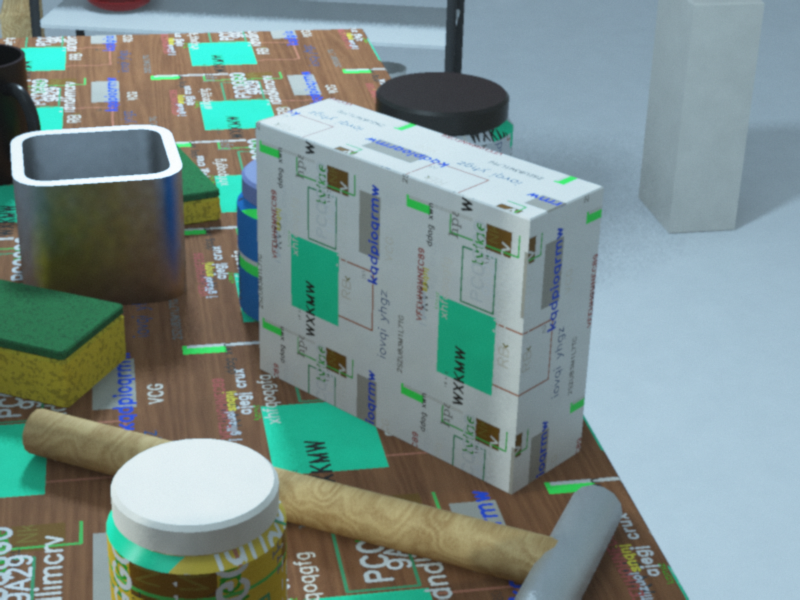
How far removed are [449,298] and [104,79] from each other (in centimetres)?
72.3

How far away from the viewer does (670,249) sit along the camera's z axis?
3.099 meters

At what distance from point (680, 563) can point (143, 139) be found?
4.333 ft

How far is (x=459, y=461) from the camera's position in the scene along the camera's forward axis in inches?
32.00

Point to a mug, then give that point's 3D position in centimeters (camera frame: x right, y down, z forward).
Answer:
(14, 106), at (-29.4, -14.7, 114.6)

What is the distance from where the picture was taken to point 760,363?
266.4 centimetres

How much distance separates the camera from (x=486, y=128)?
0.889 metres

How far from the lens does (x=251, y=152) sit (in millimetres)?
1241

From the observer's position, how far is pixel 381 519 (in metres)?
0.735

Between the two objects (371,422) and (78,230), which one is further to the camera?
(78,230)

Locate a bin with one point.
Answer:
[101,216]

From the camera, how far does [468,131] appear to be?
2.897 ft

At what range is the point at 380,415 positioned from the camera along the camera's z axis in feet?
2.775

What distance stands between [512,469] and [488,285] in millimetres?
102

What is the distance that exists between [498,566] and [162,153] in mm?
437

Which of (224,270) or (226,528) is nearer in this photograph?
(226,528)

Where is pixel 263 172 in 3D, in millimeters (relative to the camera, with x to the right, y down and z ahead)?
(-77, -72, 849)

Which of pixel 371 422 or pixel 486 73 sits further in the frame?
pixel 486 73

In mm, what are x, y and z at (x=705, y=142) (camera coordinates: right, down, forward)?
(627, -323, 3089)
